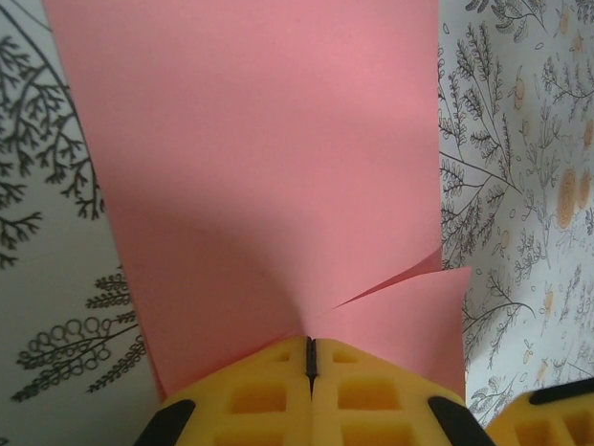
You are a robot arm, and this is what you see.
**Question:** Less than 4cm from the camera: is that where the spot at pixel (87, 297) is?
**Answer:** No.

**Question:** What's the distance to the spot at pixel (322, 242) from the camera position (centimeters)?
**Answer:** 9.8cm.

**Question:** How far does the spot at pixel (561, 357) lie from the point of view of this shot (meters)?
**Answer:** 0.269m.

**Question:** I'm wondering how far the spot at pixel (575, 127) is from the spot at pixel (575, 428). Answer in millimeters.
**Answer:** 197mm.

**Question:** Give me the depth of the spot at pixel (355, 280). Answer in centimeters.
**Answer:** 10.8cm.

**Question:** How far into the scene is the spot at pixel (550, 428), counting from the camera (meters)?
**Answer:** 0.105m.

